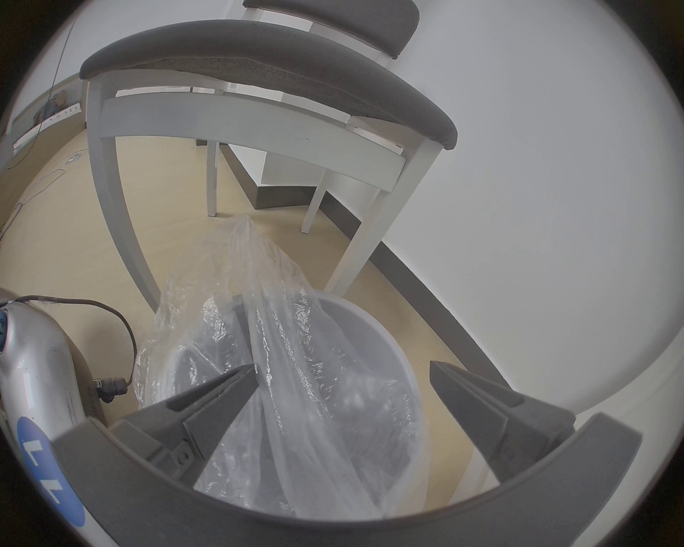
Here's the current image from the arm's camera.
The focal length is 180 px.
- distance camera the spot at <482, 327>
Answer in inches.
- Maybe 18.2 in.
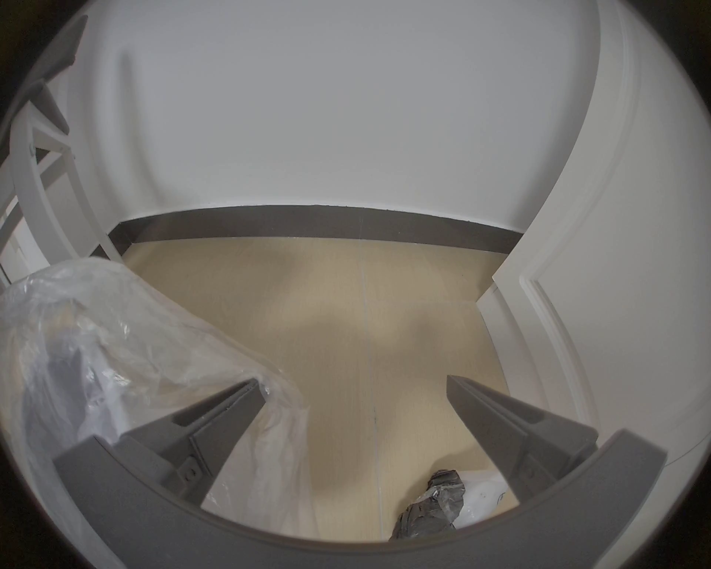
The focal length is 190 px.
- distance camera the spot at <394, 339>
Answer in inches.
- Maybe 12.8 in.
